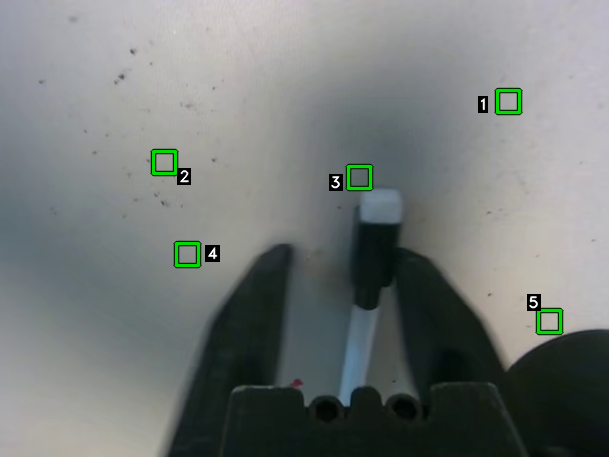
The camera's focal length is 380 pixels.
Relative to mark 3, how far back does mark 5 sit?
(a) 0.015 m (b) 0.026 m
(b)
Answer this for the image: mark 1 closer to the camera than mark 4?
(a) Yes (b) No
(a)
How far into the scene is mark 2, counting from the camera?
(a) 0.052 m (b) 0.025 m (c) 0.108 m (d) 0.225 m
(c)
